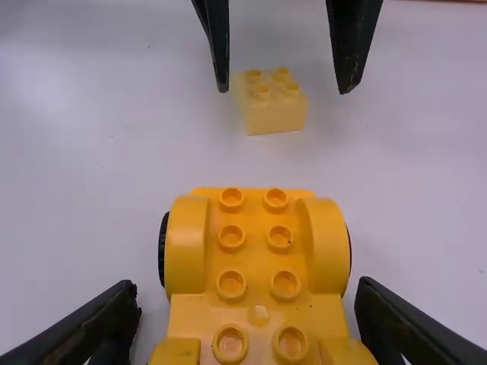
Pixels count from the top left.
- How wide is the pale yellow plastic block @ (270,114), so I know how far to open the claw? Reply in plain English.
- The pale yellow plastic block @ (270,114) is roughly 3.7 centimeters across.
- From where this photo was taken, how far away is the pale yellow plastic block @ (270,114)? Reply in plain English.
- The pale yellow plastic block @ (270,114) has a depth from the camera of 16.2 centimeters.
